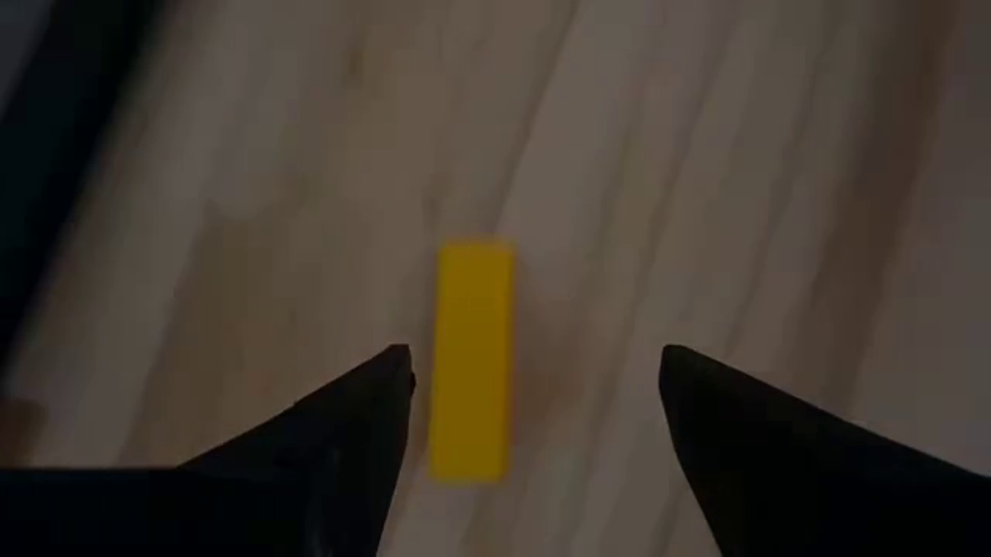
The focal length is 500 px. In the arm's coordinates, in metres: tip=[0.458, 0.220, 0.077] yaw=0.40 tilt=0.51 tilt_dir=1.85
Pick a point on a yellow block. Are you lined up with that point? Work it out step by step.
Yellow block: at (471, 356)
Going straight down, the gripper lands at: (516, 367)
Gap right in the picture ≈ -0.016 m
Gap up in the picture ≈ 0.003 m
Picture right, in the arm's axes = (cos(yaw), sin(yaw)) = (cos(0.40), sin(0.40)) = (0.921, 0.389)
Picture up, in the arm's axes = (-sin(yaw), cos(yaw)) = (-0.389, 0.921)
Move = gap right * picture right + gap up * picture up = -0.016 * (0.921, 0.389) + 0.003 * (-0.389, 0.921) = (-0.016, -0.003) m
New position = tip + move = (0.458, 0.220) + (-0.016, -0.003) = (0.442, 0.217) m
Length of the move = sqrt((-0.016)^2 + (-0.003)^2) = 0.016 m
Lined up (within 0.02 m)? 0.016 < 0.02, so yes
